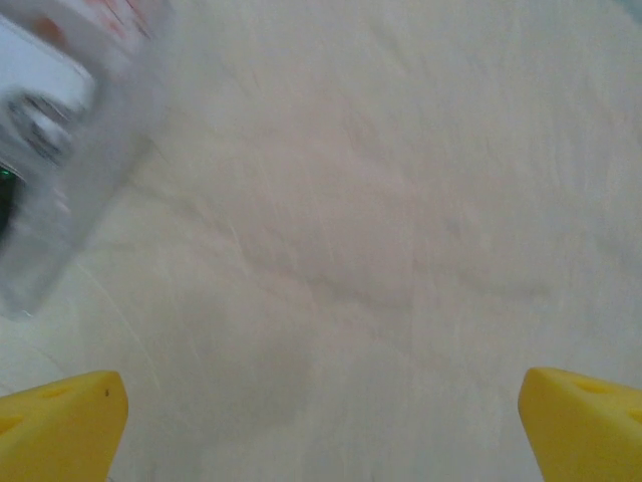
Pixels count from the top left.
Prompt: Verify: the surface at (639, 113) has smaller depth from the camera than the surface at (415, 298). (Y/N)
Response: N

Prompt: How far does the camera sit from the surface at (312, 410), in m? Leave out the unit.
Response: 0.184

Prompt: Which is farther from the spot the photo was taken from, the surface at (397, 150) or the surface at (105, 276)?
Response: surface at (397, 150)

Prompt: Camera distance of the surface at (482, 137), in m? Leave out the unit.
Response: 0.242

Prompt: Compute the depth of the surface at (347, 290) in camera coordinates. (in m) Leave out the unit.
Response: 0.199

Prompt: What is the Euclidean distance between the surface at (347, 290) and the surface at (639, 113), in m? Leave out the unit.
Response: 0.271

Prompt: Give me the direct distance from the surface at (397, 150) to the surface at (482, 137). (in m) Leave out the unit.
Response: 0.061

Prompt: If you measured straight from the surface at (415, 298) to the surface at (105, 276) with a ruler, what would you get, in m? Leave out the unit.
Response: 0.150

